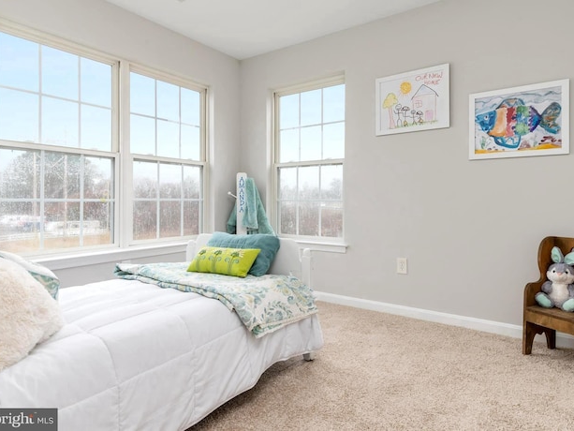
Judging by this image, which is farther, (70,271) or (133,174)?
(133,174)

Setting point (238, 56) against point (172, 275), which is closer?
point (172, 275)

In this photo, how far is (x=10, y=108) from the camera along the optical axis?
2641 millimetres

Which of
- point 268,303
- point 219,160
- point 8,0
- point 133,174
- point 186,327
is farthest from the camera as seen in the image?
point 219,160

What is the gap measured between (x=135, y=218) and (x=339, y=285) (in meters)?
1.95

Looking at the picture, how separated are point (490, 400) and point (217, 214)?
2.92 m

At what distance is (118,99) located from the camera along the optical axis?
3.23 m

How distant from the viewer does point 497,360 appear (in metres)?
2.32

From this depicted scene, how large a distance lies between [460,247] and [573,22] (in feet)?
5.40

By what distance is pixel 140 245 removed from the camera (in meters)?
3.42

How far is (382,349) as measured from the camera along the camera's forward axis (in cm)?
249

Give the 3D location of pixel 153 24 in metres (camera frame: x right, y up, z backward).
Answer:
(-1.17, 1.67, -3.36)

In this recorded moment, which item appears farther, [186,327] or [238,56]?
[238,56]

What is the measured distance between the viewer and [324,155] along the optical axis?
3761mm

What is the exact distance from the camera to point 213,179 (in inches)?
157

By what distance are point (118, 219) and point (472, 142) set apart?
114 inches

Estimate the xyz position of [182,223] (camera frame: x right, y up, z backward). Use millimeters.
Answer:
(-1041, -79, -3810)

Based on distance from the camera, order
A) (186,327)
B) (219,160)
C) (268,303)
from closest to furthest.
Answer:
(186,327)
(268,303)
(219,160)

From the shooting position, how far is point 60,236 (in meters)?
2.91

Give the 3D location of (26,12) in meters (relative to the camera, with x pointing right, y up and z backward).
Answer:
(-1.76, 1.37, -2.59)

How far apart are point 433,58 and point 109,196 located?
286 centimetres

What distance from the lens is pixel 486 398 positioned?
6.13 feet

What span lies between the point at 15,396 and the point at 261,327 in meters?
1.00
